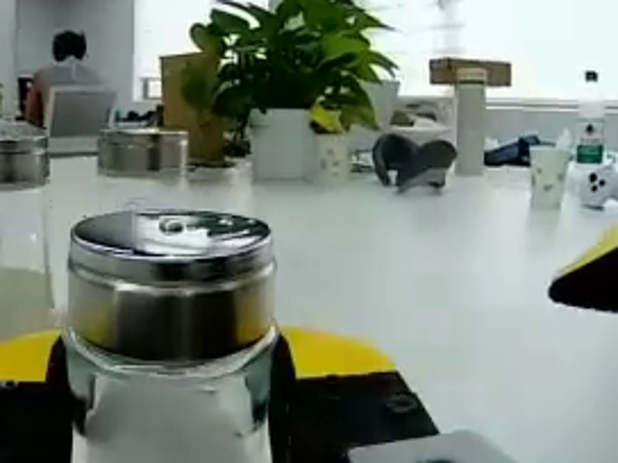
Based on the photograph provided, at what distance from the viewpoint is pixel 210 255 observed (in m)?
0.087

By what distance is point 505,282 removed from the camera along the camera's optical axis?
393 millimetres

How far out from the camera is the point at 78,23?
4476 millimetres

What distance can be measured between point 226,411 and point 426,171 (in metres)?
0.702

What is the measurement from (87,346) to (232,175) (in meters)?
0.839

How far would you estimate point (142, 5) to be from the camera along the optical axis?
3695 millimetres

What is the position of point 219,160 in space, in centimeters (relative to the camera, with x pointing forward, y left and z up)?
(98.7, 18.9, 15.1)

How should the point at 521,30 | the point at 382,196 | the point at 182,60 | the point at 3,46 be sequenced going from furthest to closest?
the point at 3,46 → the point at 521,30 → the point at 182,60 → the point at 382,196

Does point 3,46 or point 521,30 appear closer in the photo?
point 521,30

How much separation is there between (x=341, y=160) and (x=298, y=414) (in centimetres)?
78.1

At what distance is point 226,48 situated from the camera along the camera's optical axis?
87.0 centimetres

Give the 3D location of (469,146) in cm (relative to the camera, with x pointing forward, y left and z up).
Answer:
(97.3, -34.8, 16.1)

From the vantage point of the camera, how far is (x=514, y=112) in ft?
6.647

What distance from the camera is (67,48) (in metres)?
2.281

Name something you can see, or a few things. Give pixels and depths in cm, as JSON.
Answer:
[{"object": "upright seasoning bottle", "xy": [169, 366], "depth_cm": 8.5}]

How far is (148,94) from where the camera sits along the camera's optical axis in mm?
3823

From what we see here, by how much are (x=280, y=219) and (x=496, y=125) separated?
1.818 meters

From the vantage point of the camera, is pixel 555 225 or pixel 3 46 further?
pixel 3 46
